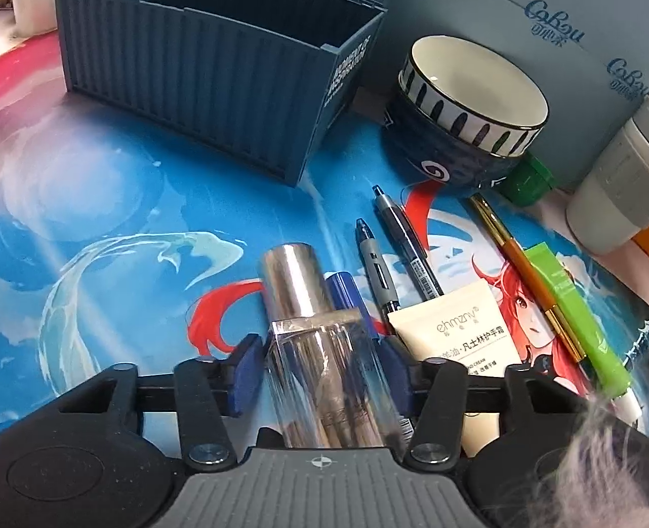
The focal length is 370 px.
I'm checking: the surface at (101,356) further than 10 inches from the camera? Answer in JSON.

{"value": false}

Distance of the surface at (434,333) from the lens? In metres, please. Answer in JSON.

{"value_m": 0.18}

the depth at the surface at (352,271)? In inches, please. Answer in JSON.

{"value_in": 8}

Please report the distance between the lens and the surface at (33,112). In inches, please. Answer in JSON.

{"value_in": 8}

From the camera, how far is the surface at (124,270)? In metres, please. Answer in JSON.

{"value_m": 0.17}

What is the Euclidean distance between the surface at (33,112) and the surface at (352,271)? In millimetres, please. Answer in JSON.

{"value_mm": 270}

